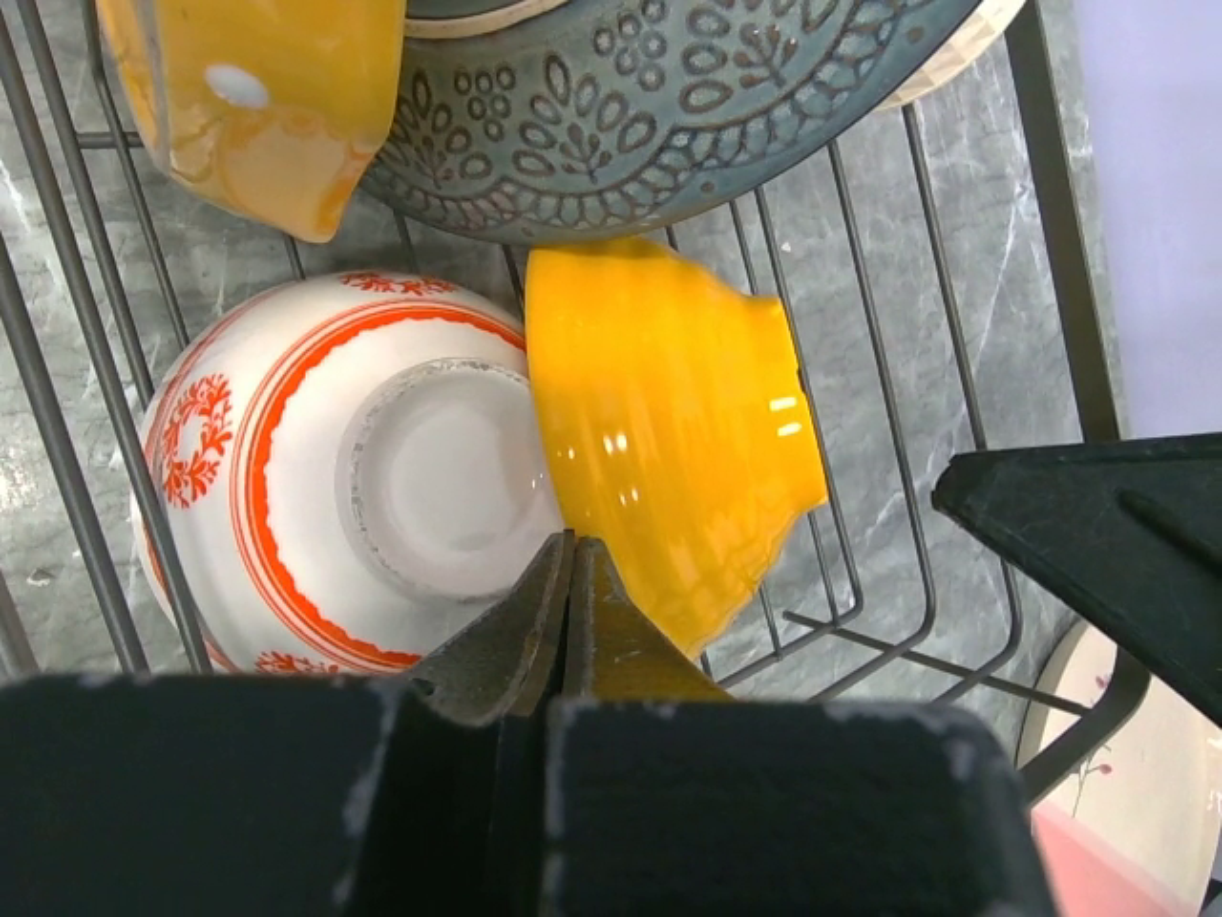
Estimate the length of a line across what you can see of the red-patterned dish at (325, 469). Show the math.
Real size ~ 7.1 cm
Edges: (166, 514), (538, 436)
Size in pixels = sqrt((538 - 166)**2 + (514 - 436)**2) = 380 px
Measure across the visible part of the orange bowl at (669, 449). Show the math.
Real size ~ 6.1 cm
Edges: (550, 470), (808, 406)
Size in pixels = sqrt((808 - 550)**2 + (470 - 406)**2) = 266 px
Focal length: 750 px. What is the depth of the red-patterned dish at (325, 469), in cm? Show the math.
Depth = focal length * real size / size in pixels = 750 * 7.1 / 380 = 14.0 cm
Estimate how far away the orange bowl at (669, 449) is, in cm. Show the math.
Depth = focal length * real size / size in pixels = 750 * 6.1 / 266 = 17.2 cm
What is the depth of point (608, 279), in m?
0.16
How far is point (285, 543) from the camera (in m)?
0.13
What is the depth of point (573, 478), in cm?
15.4
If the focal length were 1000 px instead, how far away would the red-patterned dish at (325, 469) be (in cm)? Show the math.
Depth = focal length * real size / size in pixels = 1000 * 7.1 / 380 = 18.7 cm
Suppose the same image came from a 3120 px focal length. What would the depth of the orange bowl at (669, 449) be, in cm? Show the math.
Depth = focal length * real size / size in pixels = 3120 * 6.1 / 266 = 71.5 cm
